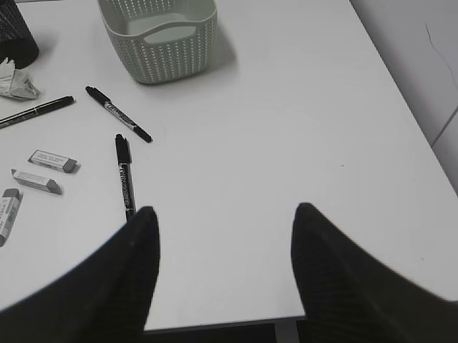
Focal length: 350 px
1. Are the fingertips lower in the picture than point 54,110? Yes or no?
yes
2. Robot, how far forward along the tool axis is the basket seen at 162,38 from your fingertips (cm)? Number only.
42
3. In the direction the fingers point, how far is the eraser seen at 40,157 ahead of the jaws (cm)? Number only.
29
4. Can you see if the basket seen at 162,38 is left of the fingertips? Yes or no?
yes
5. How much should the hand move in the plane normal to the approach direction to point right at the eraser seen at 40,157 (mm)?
left 219 and down 102
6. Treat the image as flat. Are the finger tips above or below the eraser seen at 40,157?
below
